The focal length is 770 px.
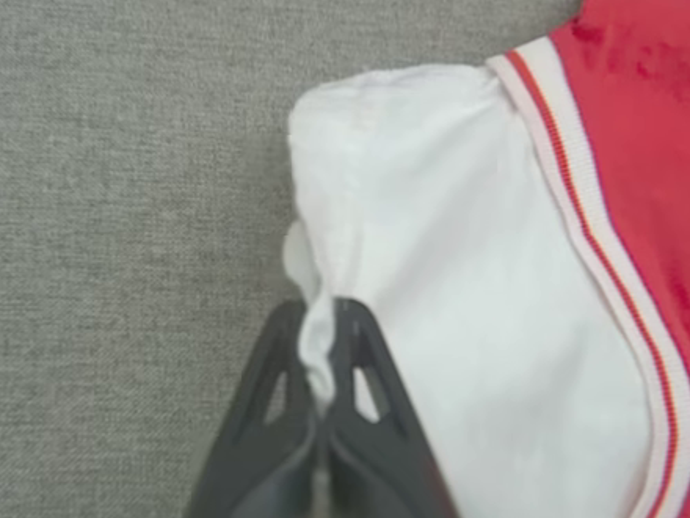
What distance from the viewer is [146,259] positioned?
0.594ft

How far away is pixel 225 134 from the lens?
19.8cm

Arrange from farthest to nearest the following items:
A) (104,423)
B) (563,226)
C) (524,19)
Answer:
1. (524,19)
2. (563,226)
3. (104,423)

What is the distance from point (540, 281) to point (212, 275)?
0.078 metres

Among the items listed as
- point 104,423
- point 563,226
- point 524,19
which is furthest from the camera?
point 524,19

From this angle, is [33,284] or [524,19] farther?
[524,19]

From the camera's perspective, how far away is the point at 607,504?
174mm

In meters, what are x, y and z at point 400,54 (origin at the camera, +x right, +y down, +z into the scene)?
(0.016, -0.059, 0.222)

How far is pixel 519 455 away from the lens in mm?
167

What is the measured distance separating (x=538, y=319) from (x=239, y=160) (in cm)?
8.3

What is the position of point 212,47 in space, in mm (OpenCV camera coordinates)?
(-36, -58, 207)

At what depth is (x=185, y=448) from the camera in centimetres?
17.0

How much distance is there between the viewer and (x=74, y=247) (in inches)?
7.00

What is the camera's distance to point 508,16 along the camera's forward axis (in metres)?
0.237

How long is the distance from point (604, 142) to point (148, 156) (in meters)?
0.120

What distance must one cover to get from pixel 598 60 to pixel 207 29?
0.109 m

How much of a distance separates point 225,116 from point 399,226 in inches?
2.52

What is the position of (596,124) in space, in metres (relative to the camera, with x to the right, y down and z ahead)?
(0.067, -0.036, 0.211)

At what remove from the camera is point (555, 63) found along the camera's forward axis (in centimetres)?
21.4

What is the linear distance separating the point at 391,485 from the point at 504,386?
99mm

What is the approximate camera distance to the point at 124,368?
0.172m

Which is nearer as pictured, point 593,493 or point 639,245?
point 593,493

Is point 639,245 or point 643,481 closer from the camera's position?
point 643,481
